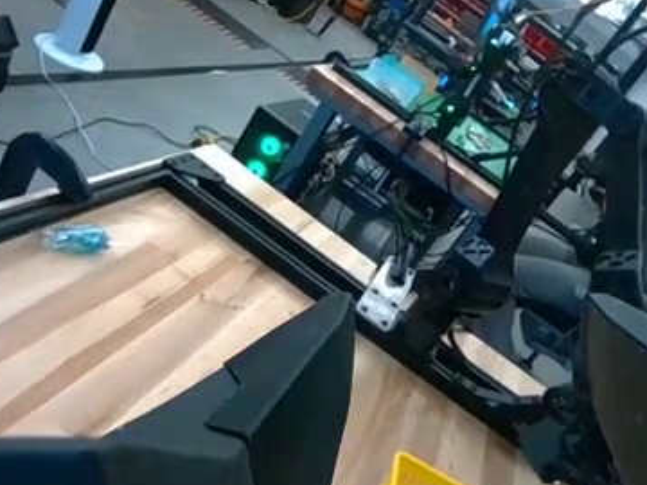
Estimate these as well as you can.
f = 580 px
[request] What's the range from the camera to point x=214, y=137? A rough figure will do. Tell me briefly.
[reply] Approximately 306 cm.
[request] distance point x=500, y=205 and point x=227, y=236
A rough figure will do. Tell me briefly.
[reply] 33 cm or so.
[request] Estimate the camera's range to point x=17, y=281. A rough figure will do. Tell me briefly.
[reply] Somewhere near 52 cm.
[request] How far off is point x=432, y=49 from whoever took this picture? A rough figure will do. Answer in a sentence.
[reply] I'd estimate 271 cm.
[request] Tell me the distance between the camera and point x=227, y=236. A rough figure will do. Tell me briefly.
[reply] About 74 cm.
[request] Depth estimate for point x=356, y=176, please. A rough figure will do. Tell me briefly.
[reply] 281 cm from the camera.
